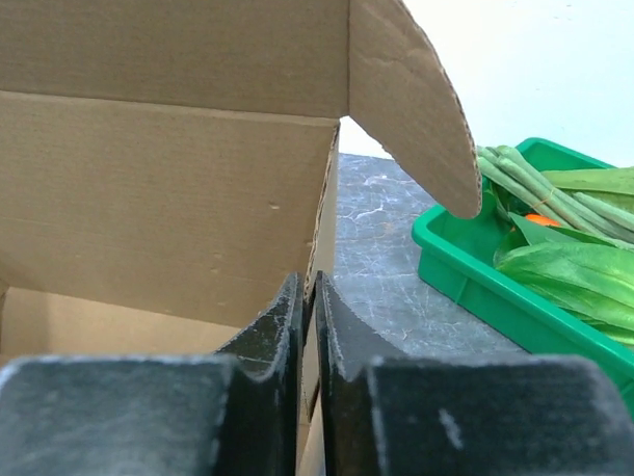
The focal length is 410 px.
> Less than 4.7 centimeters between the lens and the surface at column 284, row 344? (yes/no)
no
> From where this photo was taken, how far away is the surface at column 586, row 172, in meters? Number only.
0.404
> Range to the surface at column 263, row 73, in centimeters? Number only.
13.5
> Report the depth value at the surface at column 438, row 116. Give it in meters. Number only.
0.107
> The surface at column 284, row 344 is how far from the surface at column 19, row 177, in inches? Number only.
7.2
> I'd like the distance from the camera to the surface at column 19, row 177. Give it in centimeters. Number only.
19.4
